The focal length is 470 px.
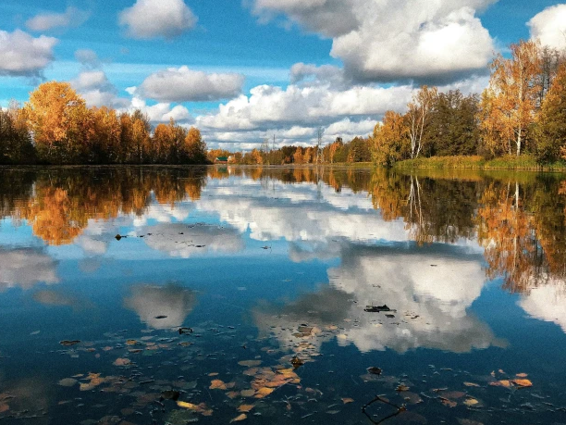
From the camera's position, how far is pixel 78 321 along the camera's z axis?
564 centimetres

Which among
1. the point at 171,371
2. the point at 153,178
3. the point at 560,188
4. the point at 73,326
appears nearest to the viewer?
the point at 171,371

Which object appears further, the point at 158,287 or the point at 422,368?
the point at 158,287

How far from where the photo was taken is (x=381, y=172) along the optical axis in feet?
202

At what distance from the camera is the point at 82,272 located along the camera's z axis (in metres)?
7.99

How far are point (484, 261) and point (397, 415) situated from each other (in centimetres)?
631

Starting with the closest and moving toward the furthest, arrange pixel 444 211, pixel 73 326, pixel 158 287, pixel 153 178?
pixel 73 326 → pixel 158 287 → pixel 444 211 → pixel 153 178

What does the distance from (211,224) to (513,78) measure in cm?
5094

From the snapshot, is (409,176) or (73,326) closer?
(73,326)

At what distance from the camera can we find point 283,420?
3571mm

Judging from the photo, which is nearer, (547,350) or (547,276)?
(547,350)

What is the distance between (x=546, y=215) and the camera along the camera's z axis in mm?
15844

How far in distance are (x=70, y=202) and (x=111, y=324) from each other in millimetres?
15524

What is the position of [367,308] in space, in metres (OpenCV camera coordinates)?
(1.12, 1.27, 6.22)

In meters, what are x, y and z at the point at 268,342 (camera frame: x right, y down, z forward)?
(-0.16, 1.40, 5.05)

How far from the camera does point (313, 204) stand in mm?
20211

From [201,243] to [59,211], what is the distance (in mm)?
8315

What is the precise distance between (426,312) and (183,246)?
5.86m

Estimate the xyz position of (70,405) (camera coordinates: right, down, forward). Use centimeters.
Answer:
(-171, 155, 373)

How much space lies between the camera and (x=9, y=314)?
19.4 feet

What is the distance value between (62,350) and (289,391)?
2468mm

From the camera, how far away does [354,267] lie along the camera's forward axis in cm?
859

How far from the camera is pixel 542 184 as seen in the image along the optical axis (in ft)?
100
